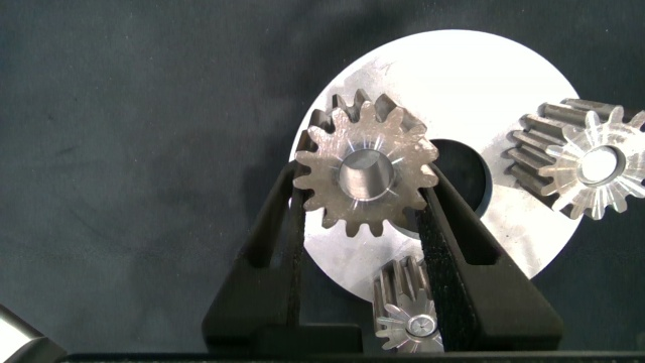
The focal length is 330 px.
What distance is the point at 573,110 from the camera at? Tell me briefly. Its depth is about 11.8 centimeters.
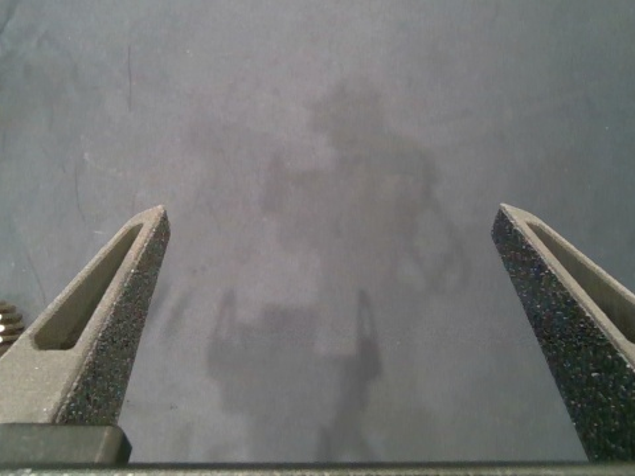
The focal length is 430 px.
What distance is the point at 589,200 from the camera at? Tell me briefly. Its depth is about 36.6 centimeters.
